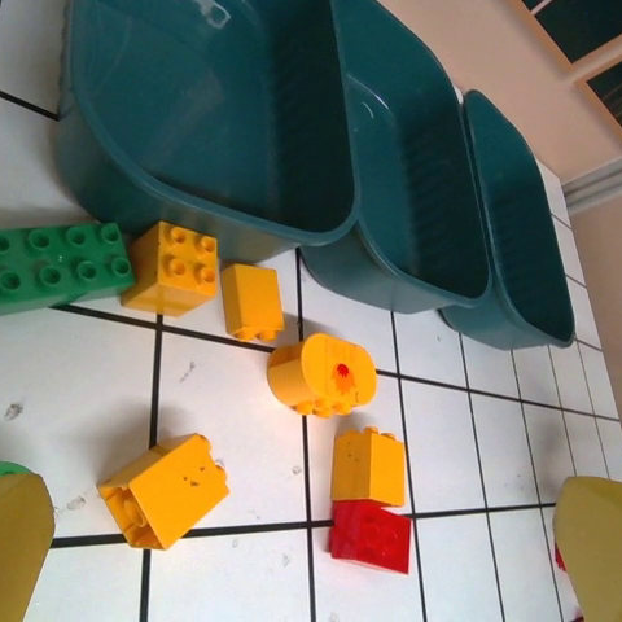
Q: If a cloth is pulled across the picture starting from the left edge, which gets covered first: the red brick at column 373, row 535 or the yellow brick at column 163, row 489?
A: The yellow brick.
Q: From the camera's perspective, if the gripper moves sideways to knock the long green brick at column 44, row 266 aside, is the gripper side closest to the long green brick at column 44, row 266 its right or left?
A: Left.
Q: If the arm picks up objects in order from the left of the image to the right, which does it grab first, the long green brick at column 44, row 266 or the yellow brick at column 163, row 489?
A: The long green brick.
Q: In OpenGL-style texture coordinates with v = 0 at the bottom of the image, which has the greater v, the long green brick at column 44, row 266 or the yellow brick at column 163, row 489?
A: The long green brick.
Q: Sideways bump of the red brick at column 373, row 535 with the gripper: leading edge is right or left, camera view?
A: Right.
